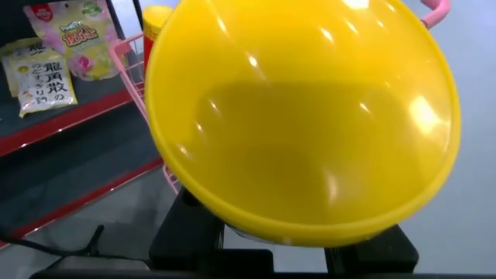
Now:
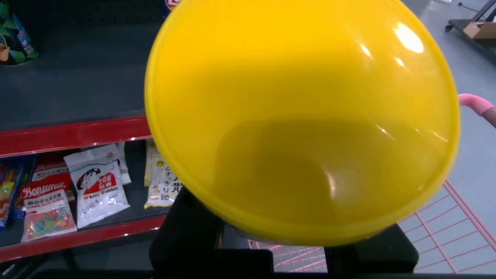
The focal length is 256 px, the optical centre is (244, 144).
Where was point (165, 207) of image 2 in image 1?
[46, 110]
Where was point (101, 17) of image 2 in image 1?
out of view
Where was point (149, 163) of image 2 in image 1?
[10, 72]
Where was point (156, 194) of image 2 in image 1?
[29, 99]
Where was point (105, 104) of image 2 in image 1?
out of view
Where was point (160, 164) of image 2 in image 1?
[24, 70]
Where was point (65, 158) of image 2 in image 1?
out of view
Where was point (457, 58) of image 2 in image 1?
out of view
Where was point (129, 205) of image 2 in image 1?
[1, 119]
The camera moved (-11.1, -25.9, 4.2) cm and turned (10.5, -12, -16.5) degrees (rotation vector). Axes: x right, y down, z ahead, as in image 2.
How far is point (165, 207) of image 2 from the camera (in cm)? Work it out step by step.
In image 1: (46, 110)
Lens distortion: small
Without the rotation = (46, 110) rotated by (-10.5, 12, 16.5) degrees = (132, 118)
Disparity in y = 118 - 207 = -89 px
Pixels from centre = 118 - 144 = -26 px
Depth = (focal length * move down - pixels from centre * move ahead) / disparity = (256 * (-25.9) - (-26) * 4.2) / (-89) = (-6630.4 - (-109.2)) / (-89) = -6521.2 / (-89) = 73.3 cm
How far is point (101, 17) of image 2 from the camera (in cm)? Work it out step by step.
In image 1: out of view, so can't triangulate
Depth by eye ≈ 54.9 cm
